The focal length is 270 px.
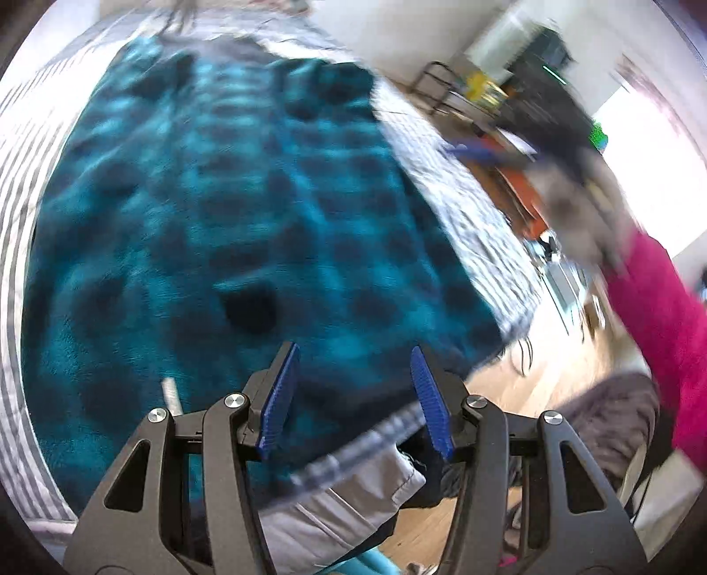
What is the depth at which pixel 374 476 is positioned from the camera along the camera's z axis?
0.311 m

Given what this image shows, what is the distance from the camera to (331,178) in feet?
0.911

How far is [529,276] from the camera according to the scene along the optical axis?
1.338 ft

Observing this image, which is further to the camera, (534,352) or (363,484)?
(534,352)

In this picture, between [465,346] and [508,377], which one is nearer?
[465,346]

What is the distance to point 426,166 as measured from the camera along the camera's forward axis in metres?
0.378

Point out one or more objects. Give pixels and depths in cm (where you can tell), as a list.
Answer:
- striped bed cover (464, 195): 39.8 cm
- teal checked fleece garment (230, 212): 19.9 cm
- pink sleeve (654, 319)

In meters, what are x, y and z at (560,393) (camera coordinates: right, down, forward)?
(0.992, 0.552, 0.958)

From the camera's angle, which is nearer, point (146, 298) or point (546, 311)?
point (146, 298)

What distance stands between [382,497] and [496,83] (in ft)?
9.119

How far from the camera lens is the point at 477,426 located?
0.222ft

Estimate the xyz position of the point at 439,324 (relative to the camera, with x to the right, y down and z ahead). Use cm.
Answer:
(7.7, 4.1, 24.2)

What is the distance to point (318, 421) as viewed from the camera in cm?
15.8

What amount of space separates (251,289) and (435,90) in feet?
7.972

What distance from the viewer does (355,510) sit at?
27.2 centimetres

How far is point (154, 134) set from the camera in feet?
0.595

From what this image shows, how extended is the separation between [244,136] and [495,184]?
1.795 meters

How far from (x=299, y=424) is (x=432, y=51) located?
2541mm
